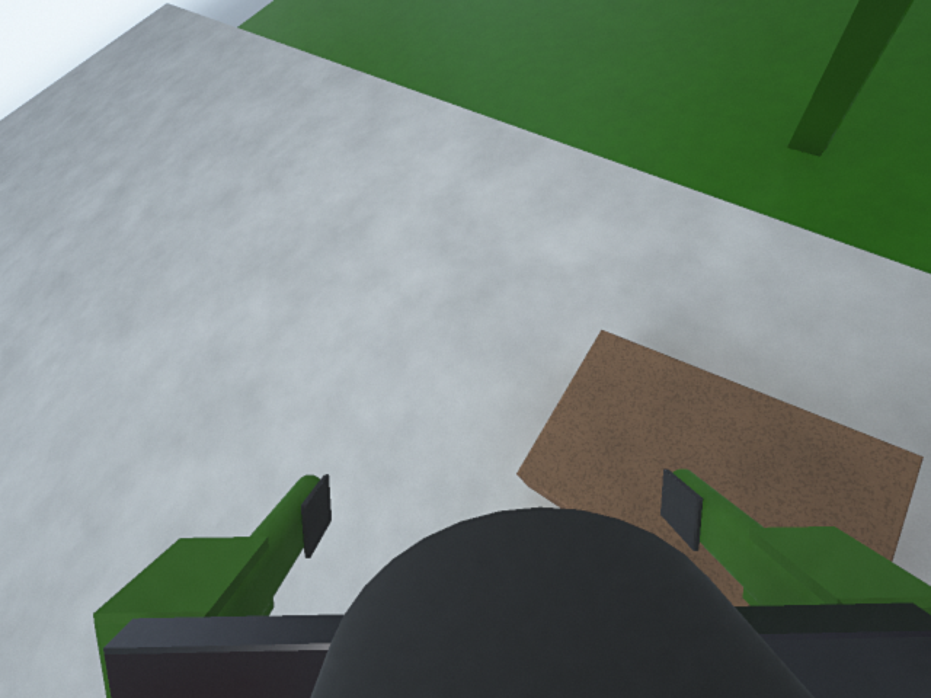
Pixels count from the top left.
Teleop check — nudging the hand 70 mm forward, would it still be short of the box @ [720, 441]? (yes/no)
no
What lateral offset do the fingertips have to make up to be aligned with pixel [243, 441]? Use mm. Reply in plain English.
Should be 164 mm to the left.
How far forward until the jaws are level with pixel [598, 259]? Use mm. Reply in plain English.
Roughly 159 mm ahead of the tips.
